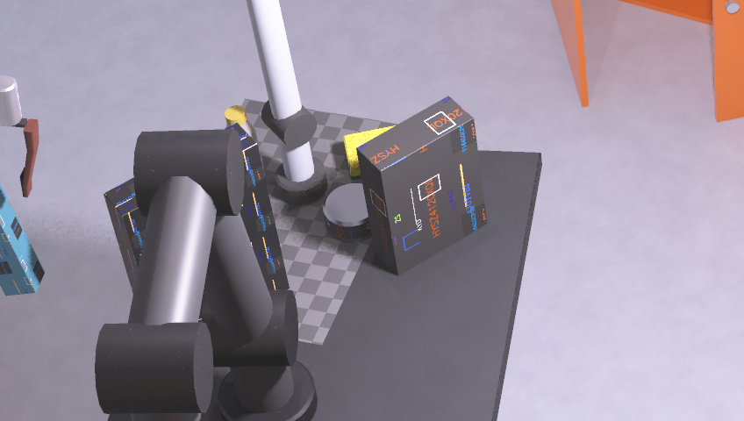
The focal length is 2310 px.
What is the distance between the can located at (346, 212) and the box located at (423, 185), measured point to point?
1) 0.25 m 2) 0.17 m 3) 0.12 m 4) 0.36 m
2
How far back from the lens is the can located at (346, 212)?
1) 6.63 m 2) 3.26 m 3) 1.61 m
2
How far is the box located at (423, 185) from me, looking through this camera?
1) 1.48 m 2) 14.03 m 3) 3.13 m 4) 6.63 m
3
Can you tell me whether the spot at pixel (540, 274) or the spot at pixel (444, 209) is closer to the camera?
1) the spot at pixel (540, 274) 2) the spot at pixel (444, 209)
2
